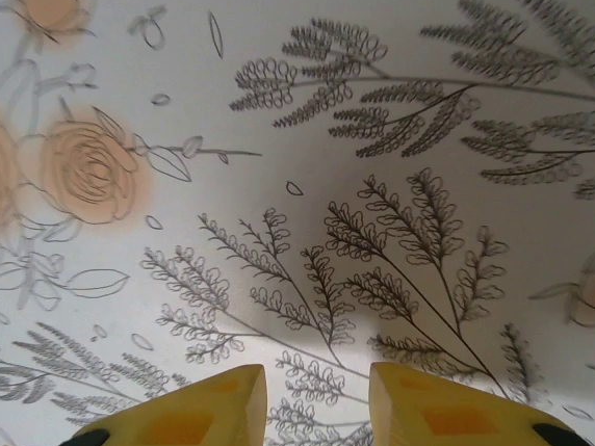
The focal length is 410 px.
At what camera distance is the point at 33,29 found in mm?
95

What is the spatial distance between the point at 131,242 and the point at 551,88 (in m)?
0.101

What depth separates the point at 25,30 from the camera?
96mm

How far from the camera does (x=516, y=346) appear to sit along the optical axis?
0.090m

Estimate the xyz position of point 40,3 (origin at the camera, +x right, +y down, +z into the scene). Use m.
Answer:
(-0.058, -0.049, 0.093)

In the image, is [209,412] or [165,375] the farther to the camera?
[165,375]

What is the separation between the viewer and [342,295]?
3.80 inches

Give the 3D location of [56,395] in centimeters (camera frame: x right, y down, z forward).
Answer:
(-7.7, 5.5, 13.1)

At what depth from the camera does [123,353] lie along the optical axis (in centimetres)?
11.9

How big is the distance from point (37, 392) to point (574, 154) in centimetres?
16.4

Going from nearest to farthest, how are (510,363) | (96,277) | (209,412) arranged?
(209,412) → (510,363) → (96,277)

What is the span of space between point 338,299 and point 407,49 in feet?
0.186

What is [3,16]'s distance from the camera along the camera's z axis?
0.314 feet

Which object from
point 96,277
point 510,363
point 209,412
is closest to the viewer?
point 209,412

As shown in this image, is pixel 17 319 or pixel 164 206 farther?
pixel 17 319

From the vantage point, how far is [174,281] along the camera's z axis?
0.107m

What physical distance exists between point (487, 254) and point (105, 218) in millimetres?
93

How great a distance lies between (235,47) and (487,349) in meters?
0.088

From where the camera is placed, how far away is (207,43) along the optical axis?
0.284ft

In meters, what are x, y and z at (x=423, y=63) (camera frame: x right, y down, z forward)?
(0.024, -0.031, 0.078)

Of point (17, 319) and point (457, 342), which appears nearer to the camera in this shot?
point (457, 342)

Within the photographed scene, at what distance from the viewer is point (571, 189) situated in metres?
0.078
